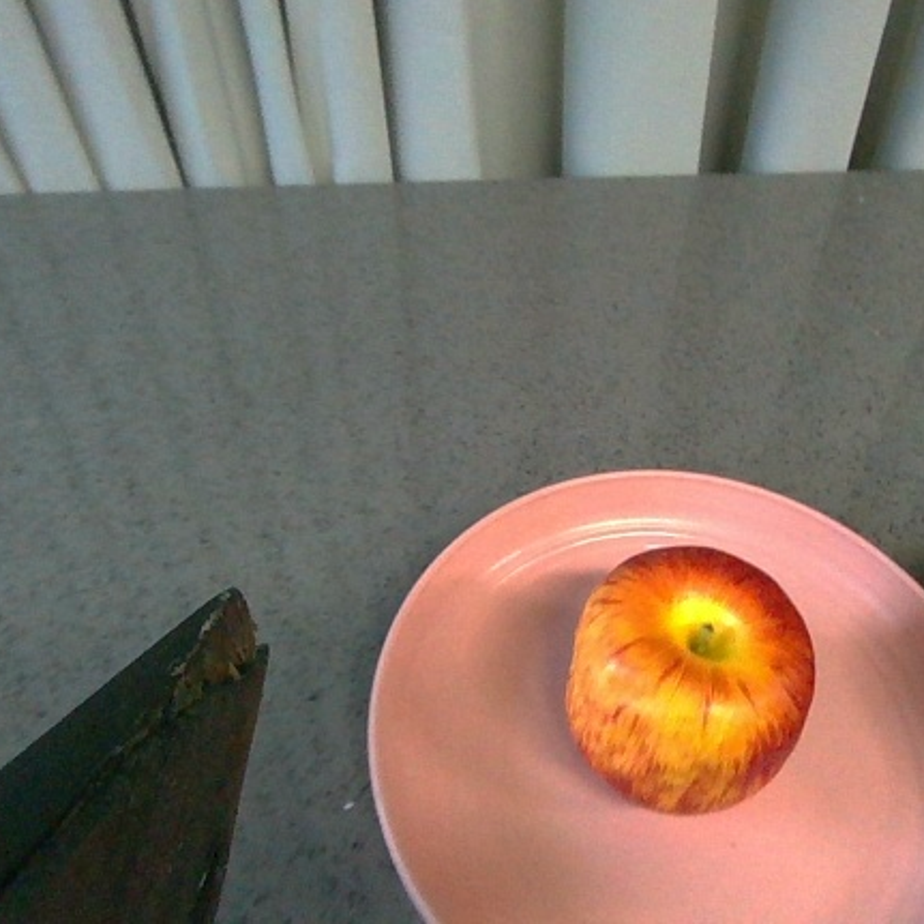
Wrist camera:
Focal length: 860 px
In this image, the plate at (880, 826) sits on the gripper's right.
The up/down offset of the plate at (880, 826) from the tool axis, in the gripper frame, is 16.4 centimeters down.
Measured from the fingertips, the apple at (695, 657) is 13.7 centimeters away.
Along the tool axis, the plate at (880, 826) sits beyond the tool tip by 8.3 centimeters.
